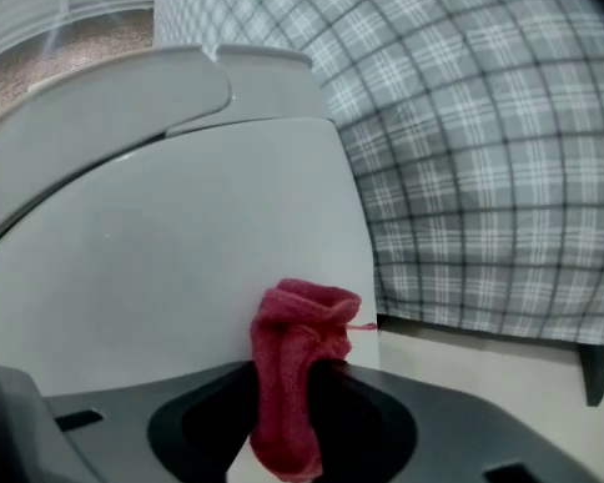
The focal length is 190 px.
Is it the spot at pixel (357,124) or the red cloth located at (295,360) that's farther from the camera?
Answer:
the spot at pixel (357,124)
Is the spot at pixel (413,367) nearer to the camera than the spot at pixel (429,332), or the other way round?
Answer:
the spot at pixel (413,367)
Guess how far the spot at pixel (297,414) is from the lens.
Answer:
7.5 cm
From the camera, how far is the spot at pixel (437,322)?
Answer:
30.1 cm
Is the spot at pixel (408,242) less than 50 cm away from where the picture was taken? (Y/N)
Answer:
Y
